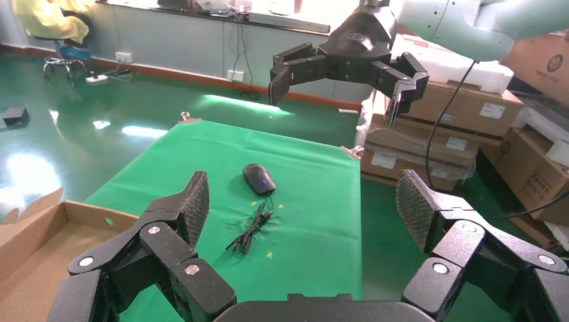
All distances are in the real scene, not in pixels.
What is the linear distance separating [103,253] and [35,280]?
501 mm

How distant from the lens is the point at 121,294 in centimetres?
9.7

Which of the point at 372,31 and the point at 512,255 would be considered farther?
the point at 372,31

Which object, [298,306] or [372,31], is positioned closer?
[298,306]

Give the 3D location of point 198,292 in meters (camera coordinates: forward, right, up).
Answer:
(0.077, -0.022, -0.035)

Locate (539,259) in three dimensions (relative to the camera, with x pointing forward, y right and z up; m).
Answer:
(0.092, 0.080, -0.031)

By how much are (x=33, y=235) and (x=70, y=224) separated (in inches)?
2.26

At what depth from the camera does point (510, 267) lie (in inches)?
3.70

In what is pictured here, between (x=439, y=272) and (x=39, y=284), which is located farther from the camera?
(x=39, y=284)

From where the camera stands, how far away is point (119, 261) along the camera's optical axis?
3.76 inches

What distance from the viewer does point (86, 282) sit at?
82 millimetres

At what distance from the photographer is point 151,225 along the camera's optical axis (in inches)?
4.15

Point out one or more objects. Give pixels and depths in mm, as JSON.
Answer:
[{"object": "black mouse", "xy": [260, 178], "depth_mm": 683}]

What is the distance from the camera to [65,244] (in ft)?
1.653

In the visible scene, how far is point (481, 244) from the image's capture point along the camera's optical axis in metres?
0.102

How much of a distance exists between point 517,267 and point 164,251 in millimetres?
113

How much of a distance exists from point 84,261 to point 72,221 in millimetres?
557

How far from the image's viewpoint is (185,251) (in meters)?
0.093
